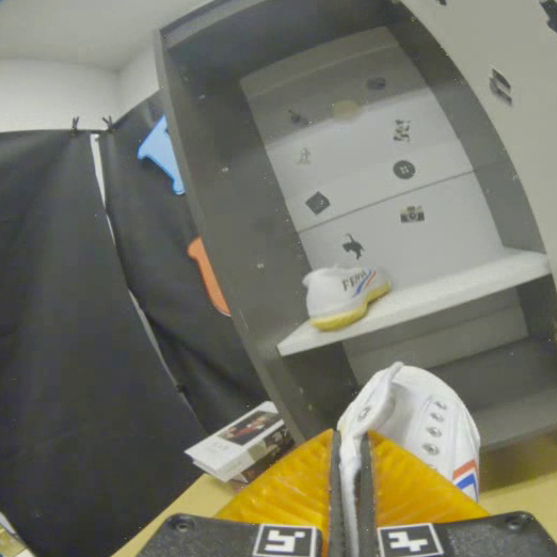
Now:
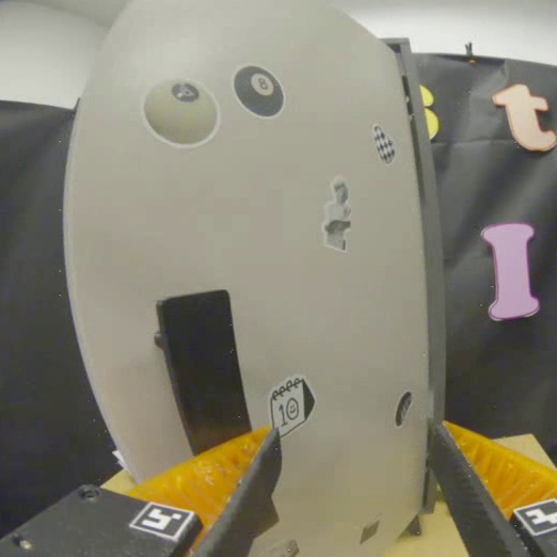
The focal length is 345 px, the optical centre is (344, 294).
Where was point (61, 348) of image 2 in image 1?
[117, 356]
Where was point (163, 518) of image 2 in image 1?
on the gripper
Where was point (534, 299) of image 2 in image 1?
out of view
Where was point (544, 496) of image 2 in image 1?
on the gripper
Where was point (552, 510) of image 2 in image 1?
on the gripper
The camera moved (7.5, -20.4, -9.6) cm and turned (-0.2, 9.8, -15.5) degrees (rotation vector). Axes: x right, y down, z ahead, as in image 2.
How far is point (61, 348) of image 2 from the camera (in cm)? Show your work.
In image 1: (117, 356)
Lens distortion: too large to triangulate
Estimated depth ~ 83.3 cm
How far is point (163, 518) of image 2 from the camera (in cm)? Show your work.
In image 1: it moves with the camera, so can't triangulate
Estimated depth ~ 6.3 cm
